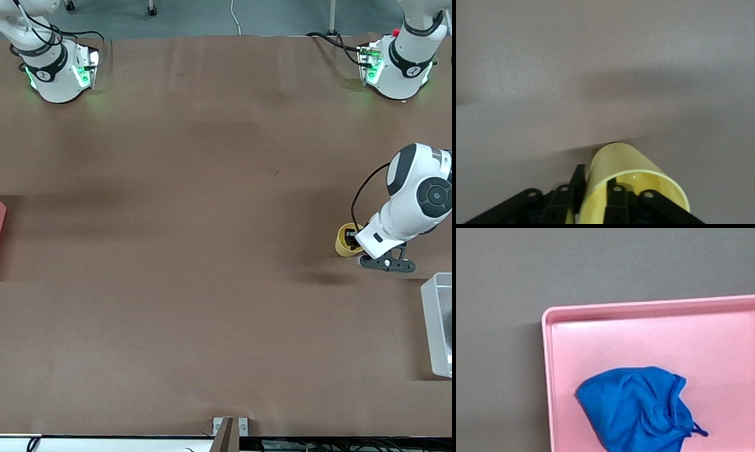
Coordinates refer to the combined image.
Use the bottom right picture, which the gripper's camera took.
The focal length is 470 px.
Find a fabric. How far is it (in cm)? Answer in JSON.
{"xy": [637, 412], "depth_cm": 61.6}
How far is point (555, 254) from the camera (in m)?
0.624
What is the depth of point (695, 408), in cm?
65.1
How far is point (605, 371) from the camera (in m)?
0.645
